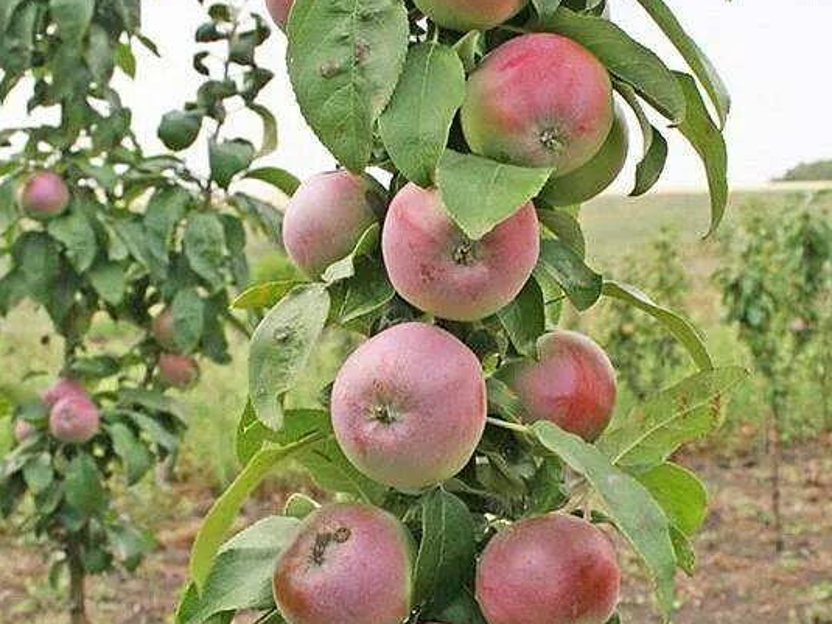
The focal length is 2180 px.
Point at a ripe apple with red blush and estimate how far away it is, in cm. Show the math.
Position in the image: (409, 406)
Opposite edges: (389, 486), (429, 326)
Span in the image = √((429 − 389)² + (486 − 326)²) = 165 px
True span ≈ 7.4 cm
Distance = focal length × true span ÷ span in the image = 2180 × 7.4 ÷ 165 = 97.8 cm
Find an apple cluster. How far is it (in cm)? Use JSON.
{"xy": [451, 293], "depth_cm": 96.9}
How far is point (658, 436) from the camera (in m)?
1.01
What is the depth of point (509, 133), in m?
0.97
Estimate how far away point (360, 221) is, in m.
1.02
